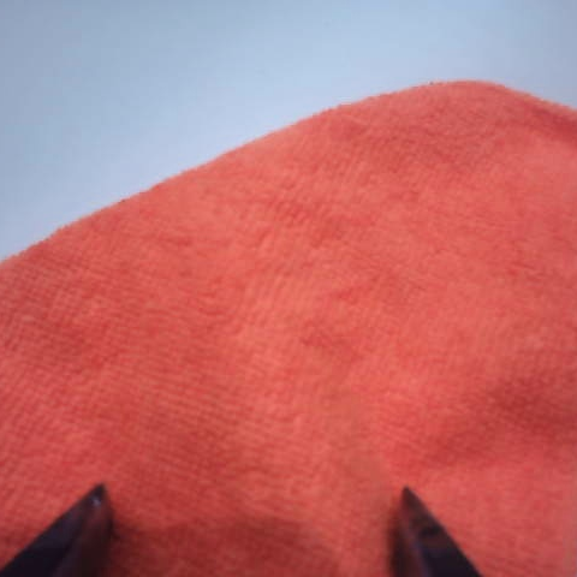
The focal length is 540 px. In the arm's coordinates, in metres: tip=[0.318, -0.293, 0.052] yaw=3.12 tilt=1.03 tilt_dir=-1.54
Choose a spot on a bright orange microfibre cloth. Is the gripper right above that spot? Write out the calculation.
Bright orange microfibre cloth: pixel (385, 297)
Spot straight below the gripper: (250, 508)
Gap right in the image ≈ 0.026 m
Gap up in the image ≈ 0.044 m
Image right, in the arm's axes = (cos(yaw), sin(yaw)) = (cos(3.12), sin(3.12)) = (-1.000, 0.022)
Image up, in the arm's axes = (-sin(yaw), cos(yaw)) = (-0.022, -1.000)
Move = gap right × image right + gap up × image up = 0.026 × (-1.000, 0.022) + 0.044 × (-0.022, -1.000) = (-0.027, -0.043) m
Target = tip + move = (0.318, -0.293) + (-0.027, -0.043) = (0.291, -0.336) m
Distance to move = √((-0.027)² + (-0.043)²) = 0.051 m
Lined up (within 0.02 m)? 0.051 ≥ 0.02, so no
